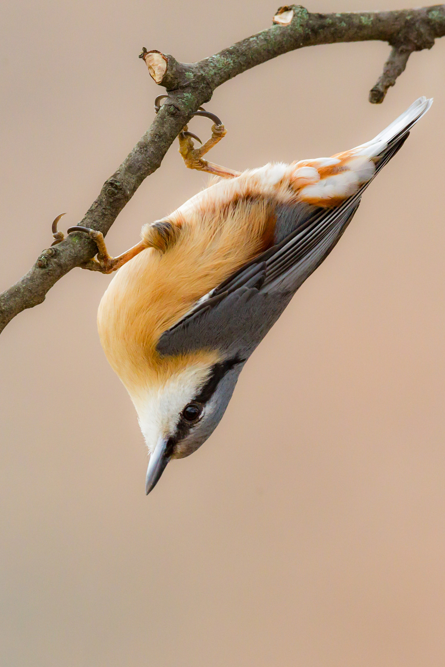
Query: How far is the eurasian nuthatch from me, looking through this camera in cm? No need to be exact.
Result: 23 centimeters
